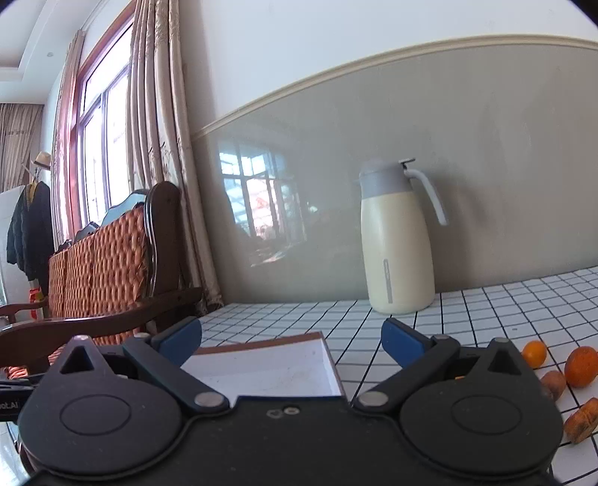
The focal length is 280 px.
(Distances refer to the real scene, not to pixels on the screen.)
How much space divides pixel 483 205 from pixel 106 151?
1872 mm

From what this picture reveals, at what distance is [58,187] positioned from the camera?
1.483 meters

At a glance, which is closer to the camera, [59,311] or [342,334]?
[342,334]

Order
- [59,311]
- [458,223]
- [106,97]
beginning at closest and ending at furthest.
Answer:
[458,223] → [59,311] → [106,97]

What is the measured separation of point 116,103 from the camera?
4.239 ft

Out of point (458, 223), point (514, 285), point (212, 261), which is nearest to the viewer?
point (514, 285)

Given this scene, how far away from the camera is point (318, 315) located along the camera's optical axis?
568 mm

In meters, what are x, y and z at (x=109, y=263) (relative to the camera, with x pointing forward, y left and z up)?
(0.846, 0.660, -0.032)

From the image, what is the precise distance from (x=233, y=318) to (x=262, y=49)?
2.610 ft

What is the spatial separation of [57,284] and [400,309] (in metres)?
1.873

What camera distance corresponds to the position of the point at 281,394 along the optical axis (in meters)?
0.300

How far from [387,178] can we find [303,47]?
19.78 inches

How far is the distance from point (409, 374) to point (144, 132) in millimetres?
1080

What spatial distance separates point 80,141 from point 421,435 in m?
2.516

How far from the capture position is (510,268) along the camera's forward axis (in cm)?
47.4

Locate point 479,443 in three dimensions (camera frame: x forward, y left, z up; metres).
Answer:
(0.036, -0.037, -0.037)

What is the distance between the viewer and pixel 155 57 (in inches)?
30.57

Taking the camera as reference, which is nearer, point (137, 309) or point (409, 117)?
point (409, 117)

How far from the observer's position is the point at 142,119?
33.09 inches

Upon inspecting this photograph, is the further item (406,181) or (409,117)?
(409,117)

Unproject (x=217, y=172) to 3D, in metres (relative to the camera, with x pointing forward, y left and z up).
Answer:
(0.818, 0.236, 0.253)

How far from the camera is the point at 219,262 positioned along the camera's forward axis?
86.2 centimetres

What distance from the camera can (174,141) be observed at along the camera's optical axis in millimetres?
812
